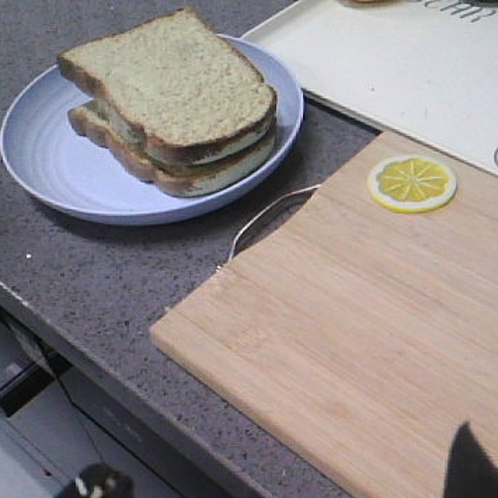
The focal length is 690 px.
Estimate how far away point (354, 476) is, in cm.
33.7
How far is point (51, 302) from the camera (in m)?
0.443
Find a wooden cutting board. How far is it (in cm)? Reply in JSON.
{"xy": [365, 330], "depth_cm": 39.1}
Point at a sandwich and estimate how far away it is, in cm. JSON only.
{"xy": [181, 108], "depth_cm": 47.3}
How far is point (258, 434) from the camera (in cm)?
37.0
